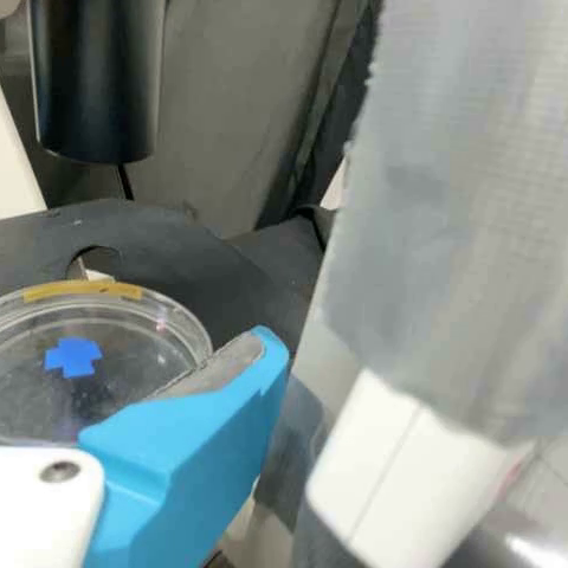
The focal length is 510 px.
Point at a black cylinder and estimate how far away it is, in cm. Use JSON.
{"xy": [94, 96], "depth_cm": 18.1}
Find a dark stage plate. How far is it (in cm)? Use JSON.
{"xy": [199, 268], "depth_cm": 29.1}
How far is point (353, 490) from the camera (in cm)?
7.4
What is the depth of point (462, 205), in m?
0.062
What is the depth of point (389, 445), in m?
0.070
